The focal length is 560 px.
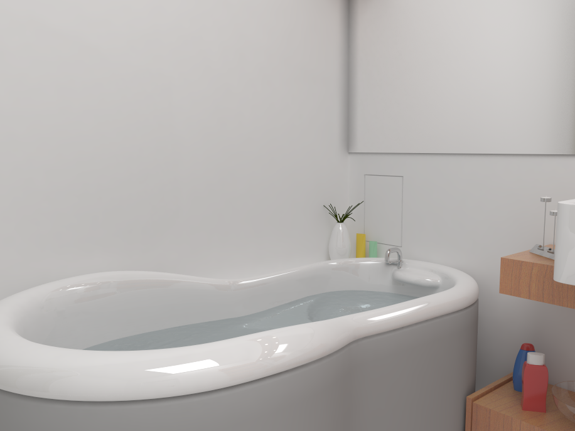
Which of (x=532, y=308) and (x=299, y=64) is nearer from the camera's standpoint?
(x=532, y=308)

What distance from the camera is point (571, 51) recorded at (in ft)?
6.40

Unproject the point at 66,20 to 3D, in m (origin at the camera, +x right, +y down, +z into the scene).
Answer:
(-0.74, -0.66, 1.88)

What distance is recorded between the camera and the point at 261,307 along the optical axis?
219 centimetres

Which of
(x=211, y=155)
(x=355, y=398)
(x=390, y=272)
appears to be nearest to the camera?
(x=355, y=398)

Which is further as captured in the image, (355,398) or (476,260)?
(476,260)

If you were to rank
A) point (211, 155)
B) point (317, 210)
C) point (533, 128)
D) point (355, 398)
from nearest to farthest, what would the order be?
point (355, 398) < point (533, 128) < point (211, 155) < point (317, 210)

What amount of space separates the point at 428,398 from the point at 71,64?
1.66 metres

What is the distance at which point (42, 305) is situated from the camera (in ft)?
5.49

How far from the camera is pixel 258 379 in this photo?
4.01ft

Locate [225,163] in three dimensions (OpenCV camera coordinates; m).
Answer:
(-0.26, -0.22, 2.34)

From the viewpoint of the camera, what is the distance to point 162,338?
191cm

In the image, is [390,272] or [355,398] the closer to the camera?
[355,398]

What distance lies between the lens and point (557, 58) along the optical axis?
1.99 m

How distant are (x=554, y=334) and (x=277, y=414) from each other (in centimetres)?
133

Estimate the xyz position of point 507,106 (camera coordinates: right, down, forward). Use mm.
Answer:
(849, -421, 2148)

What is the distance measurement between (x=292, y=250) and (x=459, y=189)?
804 millimetres

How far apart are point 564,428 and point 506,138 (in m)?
1.06

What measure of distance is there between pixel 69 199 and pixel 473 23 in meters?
1.68

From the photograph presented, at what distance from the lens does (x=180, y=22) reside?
7.05 ft

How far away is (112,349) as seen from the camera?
181 cm

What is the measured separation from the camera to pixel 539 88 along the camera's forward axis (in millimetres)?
2047

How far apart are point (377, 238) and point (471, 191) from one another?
22.2 inches
